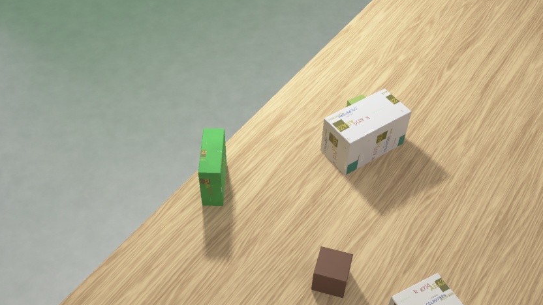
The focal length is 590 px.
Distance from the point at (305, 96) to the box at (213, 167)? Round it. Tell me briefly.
approx 0.28m
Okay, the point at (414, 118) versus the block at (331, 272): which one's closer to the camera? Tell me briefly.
That would be the block at (331, 272).
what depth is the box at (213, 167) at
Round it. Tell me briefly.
About 0.83m.
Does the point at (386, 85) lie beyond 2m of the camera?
no
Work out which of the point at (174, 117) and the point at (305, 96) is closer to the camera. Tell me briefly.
The point at (305, 96), by the look of it.
